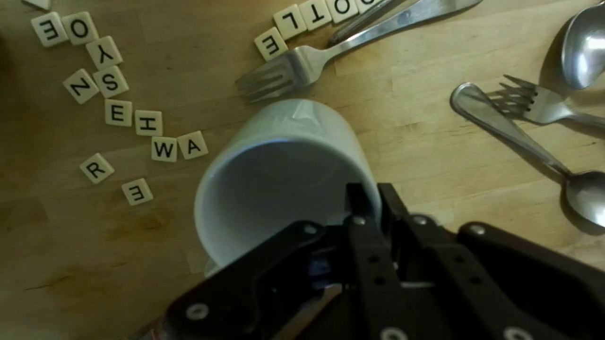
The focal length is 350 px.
1. How far does the camera sit from the fork located at (283, 72)? Use m.
0.250 m
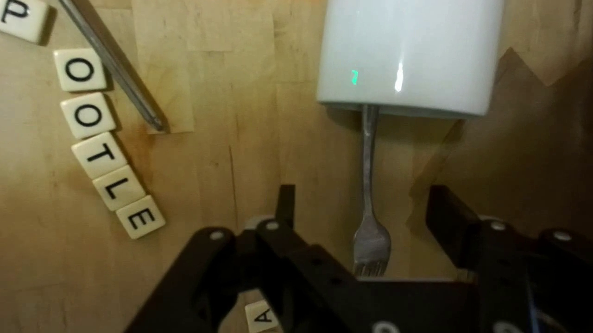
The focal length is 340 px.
2. How far does the camera sit from pixel (484, 105)? Use m.
0.149 m
